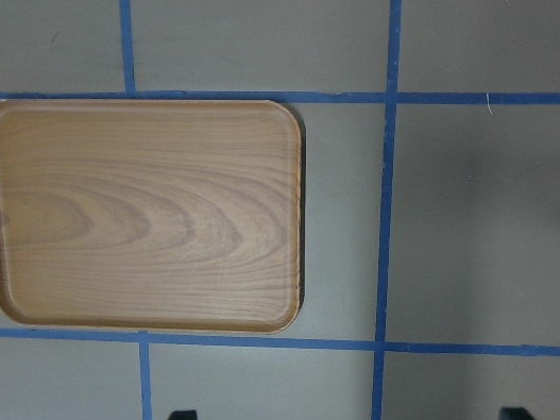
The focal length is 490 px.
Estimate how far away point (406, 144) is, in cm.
45.4
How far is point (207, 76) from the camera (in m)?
0.452
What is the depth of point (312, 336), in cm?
49.5
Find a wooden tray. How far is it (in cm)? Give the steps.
Position in the image: (139, 213)
Edges: (140, 101), (140, 326)
Apparent size = 326 - 101 = 225 px
True size ~ 22.3 cm
Distance from the camera = focal length * true size / apparent size = 490 * 22.3 / 225 = 48.6 cm
